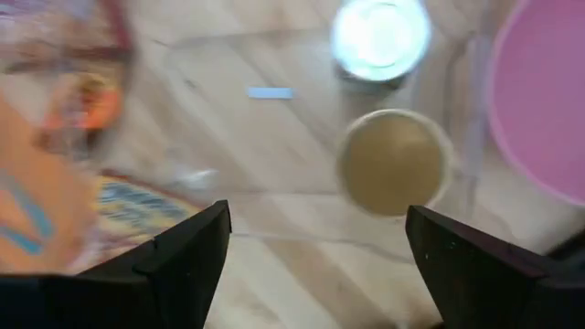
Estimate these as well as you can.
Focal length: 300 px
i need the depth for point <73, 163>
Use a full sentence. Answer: From where the picture was taken, point <73, 163> is about 32.6 centimeters away.
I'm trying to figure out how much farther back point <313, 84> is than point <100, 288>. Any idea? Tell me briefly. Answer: Depth-wise, point <313, 84> exceeds point <100, 288> by 22.0 centimeters.
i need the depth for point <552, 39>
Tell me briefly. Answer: The depth of point <552, 39> is 20.6 centimeters.
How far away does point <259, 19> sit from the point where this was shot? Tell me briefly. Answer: The image puts point <259, 19> at a depth of 26.6 centimeters.
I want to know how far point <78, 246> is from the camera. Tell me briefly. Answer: Along the camera's viewing axis, point <78, 246> is 27.5 centimeters out.
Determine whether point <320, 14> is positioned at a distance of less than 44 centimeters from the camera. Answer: Yes
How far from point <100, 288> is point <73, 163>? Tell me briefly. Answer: As the crow flies, point <73, 163> to point <100, 288> is 35.5 centimeters.
